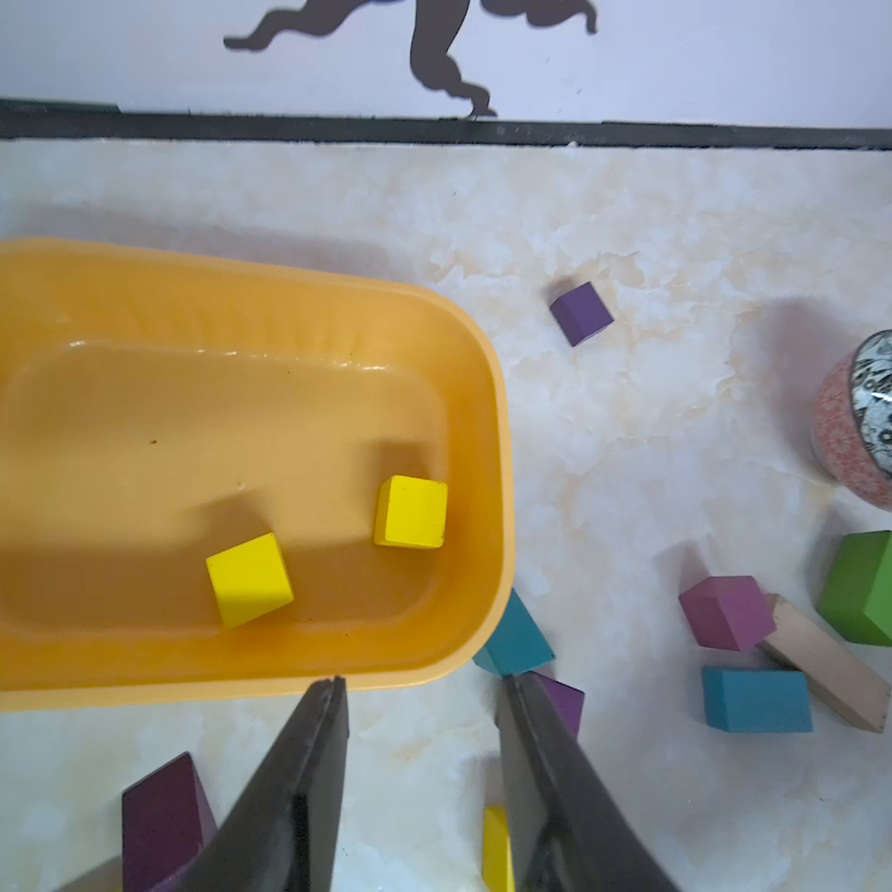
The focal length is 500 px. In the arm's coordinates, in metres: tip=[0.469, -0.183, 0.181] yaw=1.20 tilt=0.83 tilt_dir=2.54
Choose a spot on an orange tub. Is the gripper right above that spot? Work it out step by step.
Orange tub: pixel (113, 410)
Spot straight below the gripper: (345, 652)
Gap right in the picture ≈ -0.119 m
Gap up in the picture ≈ 0.106 m
Picture right, in the arm's axes = (cos(yaw), sin(yaw)) = (cos(1.20), sin(1.20)) = (0.362, 0.932)
Picture up, in the arm's axes = (-sin(yaw), cos(yaw)) = (-0.932, 0.362)
Move = gap right * picture right + gap up * picture up = -0.119 * (0.362, 0.932) + 0.106 * (-0.932, 0.362) = (-0.142, -0.073) m
Target = tip + move = (0.469, -0.183) + (-0.142, -0.073) = (0.327, -0.256) m
Distance to move = sqrt((-0.142)^2 + (-0.073)^2) = 0.160 m
Lined up (within 0.02 m)? 0.160 >= 0.02, so no
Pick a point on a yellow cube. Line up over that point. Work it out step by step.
Yellow cube: pixel (247, 568)
Spot straight below the gripper: (345, 652)
Gap right in the picture ≈ -0.045 m
Gap up in the picture ≈ 0.034 m
Picture right, in the arm's axes = (cos(yaw), sin(yaw)) = (cos(1.20), sin(1.20)) = (0.362, 0.932)
Picture up, in the arm's axes = (-sin(yaw), cos(yaw)) = (-0.932, 0.362)
Move = gap right * picture right + gap up * picture up = -0.045 * (0.362, 0.932) + 0.034 * (-0.932, 0.362) = (-0.048, -0.030) m
Target = tip + move = (0.469, -0.183) + (-0.048, -0.030) = (0.421, -0.213) m
Distance to move = sqrt((-0.048)^2 + (-0.030)^2) = 0.057 m
Lined up before moving (within 0.02 m)? 0.057 >= 0.02, so no
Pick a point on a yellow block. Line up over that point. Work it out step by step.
Yellow block: pixel (490, 815)
Spot straight below the gripper: (345, 652)
Gap right in the picture ≈ 0.075 m
Gap up in the picture ≈ -0.071 m
Picture right, in the arm's axes = (cos(yaw), sin(yaw)) = (cos(1.20), sin(1.20)) = (0.362, 0.932)
Picture up, in the arm's axes = (-sin(yaw), cos(yaw)) = (-0.932, 0.362)
Move = gap right * picture right + gap up * picture up = 0.075 * (0.362, 0.932) + (-0.071) * (-0.932, 0.362) = (0.093, 0.044) m
Target = tip + move = (0.469, -0.183) + (0.093, 0.044) = (0.562, -0.139) m
Distance to move = sqrt(0.093^2 + 0.044^2) = 0.103 m
Lined up before moving (within 0.02 m)? 0.103 >= 0.02, so no
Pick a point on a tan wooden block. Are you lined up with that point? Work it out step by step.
Tan wooden block: pixel (802, 645)
Spot straight below the gripper: (345, 652)
Gap right in the picture ≈ 0.274 m
Gap up in the picture ≈ -0.003 m
Picture right, in the arm's axes = (cos(yaw), sin(yaw)) = (cos(1.20), sin(1.20)) = (0.362, 0.932)
Picture up, in the arm's axes = (-sin(yaw), cos(yaw)) = (-0.932, 0.362)
Move = gap right * picture right + gap up * picture up = 0.274 * (0.362, 0.932) + (-0.003) * (-0.932, 0.362) = (0.102, 0.254) m
Target = tip + move = (0.469, -0.183) + (0.102, 0.254) = (0.571, 0.071) m
Distance to move = sqrt(0.102^2 + 0.254^2) = 0.274 m
Lined up (within 0.02 m)? 0.274 >= 0.02, so no
